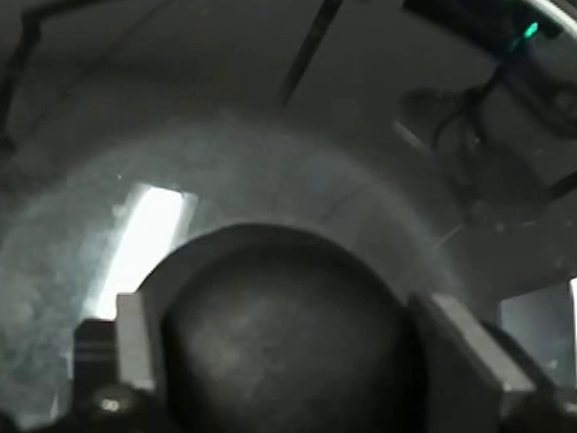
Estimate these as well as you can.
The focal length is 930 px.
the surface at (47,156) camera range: 23 cm
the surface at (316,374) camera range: 16 cm
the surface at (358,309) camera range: 17 cm
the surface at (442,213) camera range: 25 cm
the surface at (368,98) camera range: 25 cm
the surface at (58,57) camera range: 23 cm
